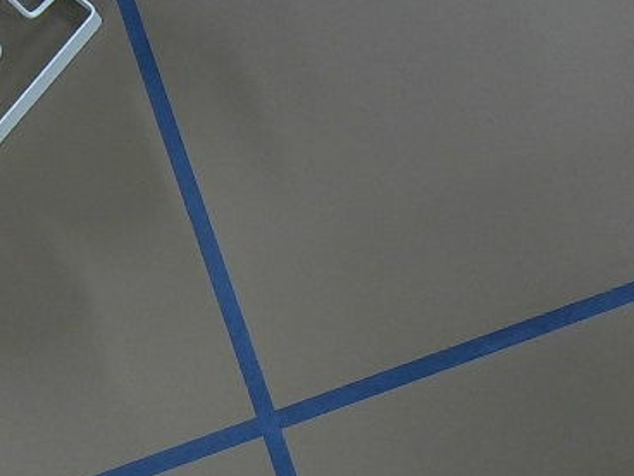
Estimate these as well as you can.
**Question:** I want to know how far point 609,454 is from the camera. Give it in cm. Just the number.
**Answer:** 42.3

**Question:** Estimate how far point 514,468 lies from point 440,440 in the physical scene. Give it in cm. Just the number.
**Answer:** 4.1

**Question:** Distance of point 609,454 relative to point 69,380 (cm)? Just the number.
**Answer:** 28.9

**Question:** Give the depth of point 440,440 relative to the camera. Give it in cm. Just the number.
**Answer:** 42.5

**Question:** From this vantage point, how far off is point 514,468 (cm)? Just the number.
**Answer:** 42.2

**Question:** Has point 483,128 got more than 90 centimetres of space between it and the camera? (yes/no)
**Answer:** No

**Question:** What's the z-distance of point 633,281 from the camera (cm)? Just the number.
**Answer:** 43.9

